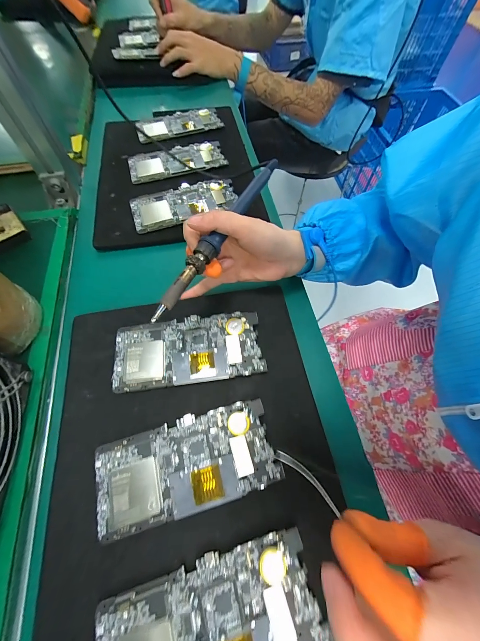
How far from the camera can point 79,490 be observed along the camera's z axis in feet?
0.720

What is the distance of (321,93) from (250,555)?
83.3 centimetres

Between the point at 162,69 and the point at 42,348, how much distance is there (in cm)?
64.1

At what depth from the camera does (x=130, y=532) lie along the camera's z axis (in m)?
0.204

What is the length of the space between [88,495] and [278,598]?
0.549ft

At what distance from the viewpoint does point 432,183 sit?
24.3 centimetres

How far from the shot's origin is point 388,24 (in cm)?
49.4

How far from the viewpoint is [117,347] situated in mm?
278

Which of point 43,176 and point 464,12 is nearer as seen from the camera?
point 43,176

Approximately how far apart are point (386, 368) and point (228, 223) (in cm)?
29.1

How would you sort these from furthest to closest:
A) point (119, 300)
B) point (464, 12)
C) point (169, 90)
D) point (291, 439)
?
point (464, 12) > point (169, 90) > point (119, 300) > point (291, 439)

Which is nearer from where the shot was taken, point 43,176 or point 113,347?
point 113,347

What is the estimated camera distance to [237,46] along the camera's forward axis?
2.298 ft

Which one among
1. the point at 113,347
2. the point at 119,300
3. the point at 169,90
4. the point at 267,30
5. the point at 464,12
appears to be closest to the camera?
the point at 113,347

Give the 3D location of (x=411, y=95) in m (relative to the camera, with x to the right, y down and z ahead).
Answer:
(0.806, -1.052, 1.208)

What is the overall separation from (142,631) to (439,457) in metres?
0.304

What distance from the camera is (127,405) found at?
25.4 cm

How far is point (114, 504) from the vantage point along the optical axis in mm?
211

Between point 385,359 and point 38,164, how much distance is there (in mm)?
554

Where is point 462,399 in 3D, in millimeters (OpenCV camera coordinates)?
(186, 66, 215)

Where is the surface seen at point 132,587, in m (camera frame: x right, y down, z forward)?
(-0.080, 0.198, 0.191)

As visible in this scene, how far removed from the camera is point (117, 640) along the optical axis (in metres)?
0.178

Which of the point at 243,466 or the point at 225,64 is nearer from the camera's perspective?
the point at 243,466
